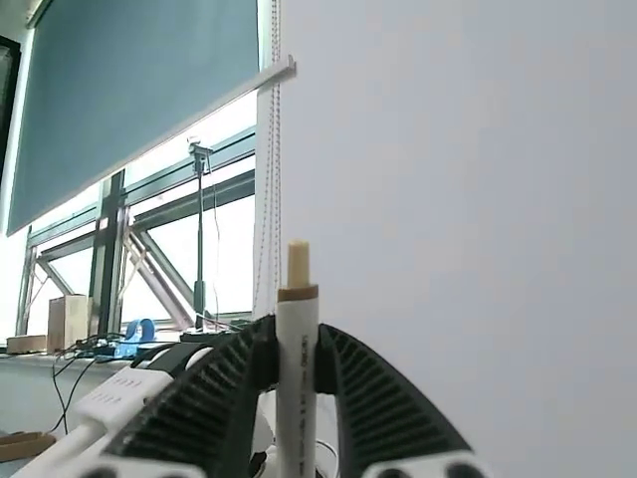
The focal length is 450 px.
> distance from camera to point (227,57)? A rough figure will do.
113 centimeters
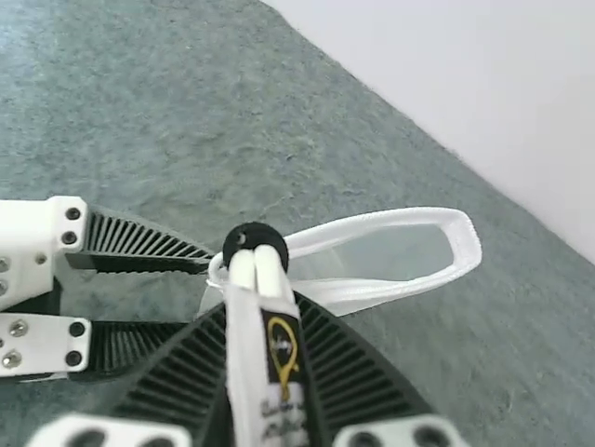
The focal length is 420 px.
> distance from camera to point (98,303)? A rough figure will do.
34 centimeters
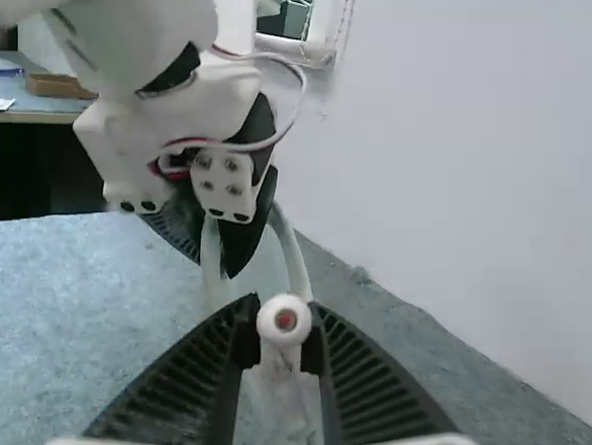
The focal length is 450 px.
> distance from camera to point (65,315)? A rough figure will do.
39 centimeters
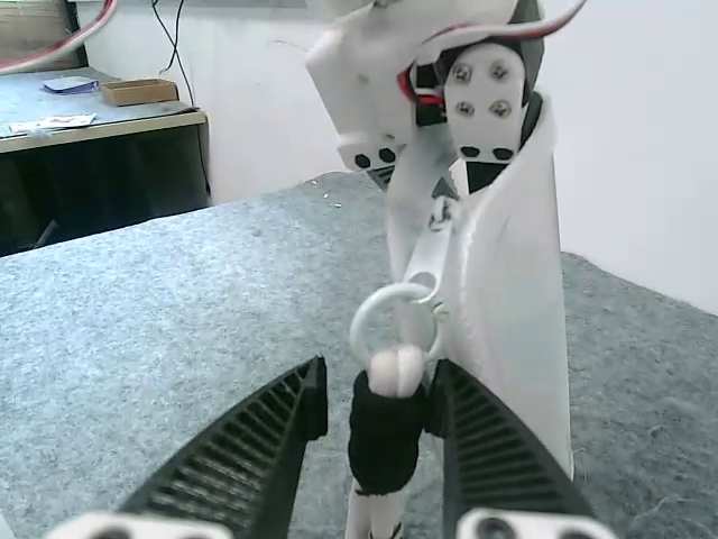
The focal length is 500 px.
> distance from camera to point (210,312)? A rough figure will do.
39 centimeters
